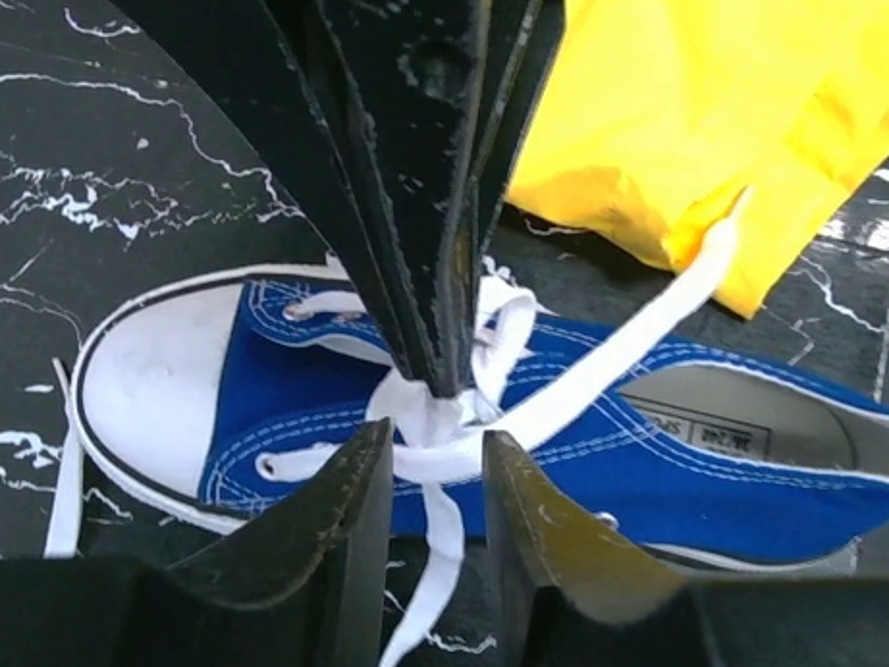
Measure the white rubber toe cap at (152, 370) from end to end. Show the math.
True size ≈ 5.5 cm
Edge pixels: (133, 471), (167, 297)
Apparent size = √((167 − 133)² + (471 − 297)²) = 177 px
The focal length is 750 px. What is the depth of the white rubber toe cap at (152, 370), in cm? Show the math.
Distance = focal length × true size ÷ apparent size = 750 × 5.5 ÷ 177 = 23.3 cm
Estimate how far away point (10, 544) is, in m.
0.260
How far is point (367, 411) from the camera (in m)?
0.205
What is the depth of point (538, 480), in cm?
11.1
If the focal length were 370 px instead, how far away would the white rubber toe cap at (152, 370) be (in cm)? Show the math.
Distance = focal length × true size ÷ apparent size = 370 × 5.5 ÷ 177 = 11.5 cm
